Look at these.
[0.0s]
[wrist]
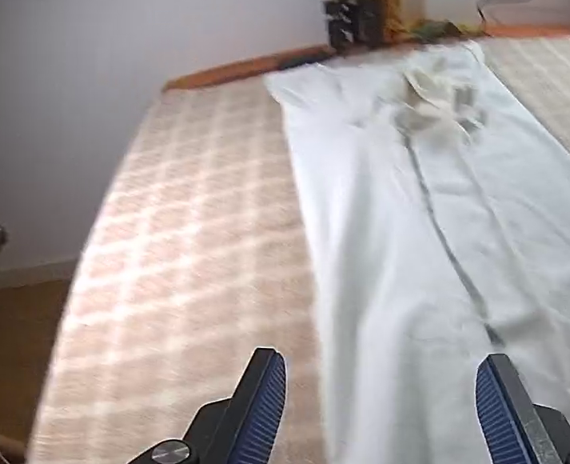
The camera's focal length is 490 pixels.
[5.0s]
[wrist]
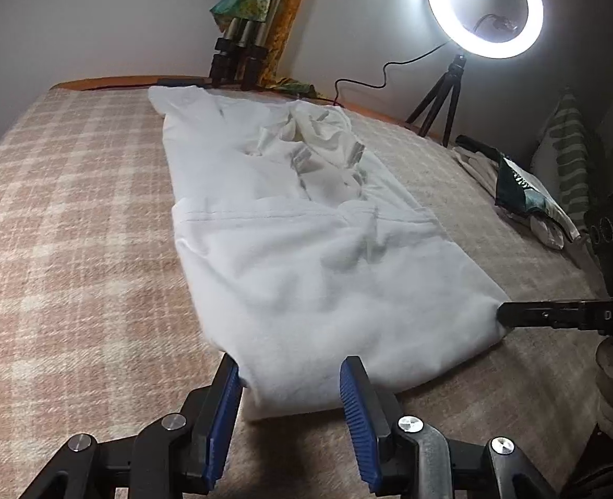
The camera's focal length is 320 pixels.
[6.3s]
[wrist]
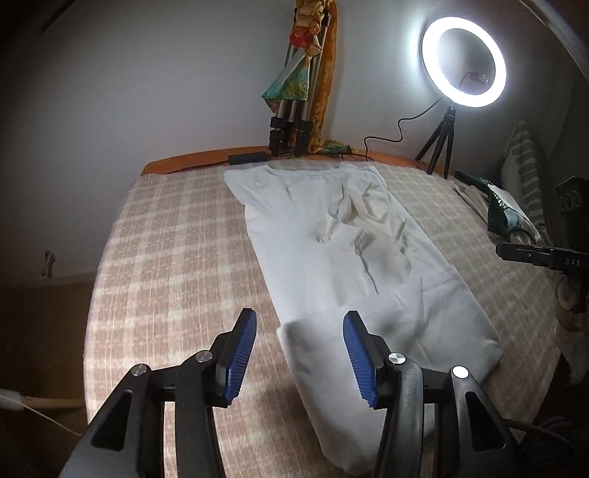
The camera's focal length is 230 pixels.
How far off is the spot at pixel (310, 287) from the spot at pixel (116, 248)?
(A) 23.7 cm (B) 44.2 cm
A
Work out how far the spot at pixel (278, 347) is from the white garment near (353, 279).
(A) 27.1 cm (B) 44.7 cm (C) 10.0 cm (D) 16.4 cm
C
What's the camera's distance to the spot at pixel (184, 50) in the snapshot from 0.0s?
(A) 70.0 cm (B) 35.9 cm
A
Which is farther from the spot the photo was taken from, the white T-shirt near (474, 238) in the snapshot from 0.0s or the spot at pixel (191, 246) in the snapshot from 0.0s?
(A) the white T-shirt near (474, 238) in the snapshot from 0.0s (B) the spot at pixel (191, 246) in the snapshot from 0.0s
B
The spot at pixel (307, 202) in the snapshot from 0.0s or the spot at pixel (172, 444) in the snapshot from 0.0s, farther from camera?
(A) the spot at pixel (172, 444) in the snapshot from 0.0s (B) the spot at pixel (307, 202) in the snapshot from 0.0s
B
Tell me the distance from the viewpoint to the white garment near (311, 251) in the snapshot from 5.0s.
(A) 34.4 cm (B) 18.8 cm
B
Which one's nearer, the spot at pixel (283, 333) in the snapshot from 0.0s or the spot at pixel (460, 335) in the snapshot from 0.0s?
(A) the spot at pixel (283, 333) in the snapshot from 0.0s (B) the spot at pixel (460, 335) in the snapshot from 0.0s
B
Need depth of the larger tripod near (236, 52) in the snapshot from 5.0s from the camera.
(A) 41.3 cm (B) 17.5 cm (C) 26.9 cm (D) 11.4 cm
A
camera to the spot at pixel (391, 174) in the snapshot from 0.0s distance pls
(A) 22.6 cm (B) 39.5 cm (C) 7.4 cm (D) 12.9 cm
B
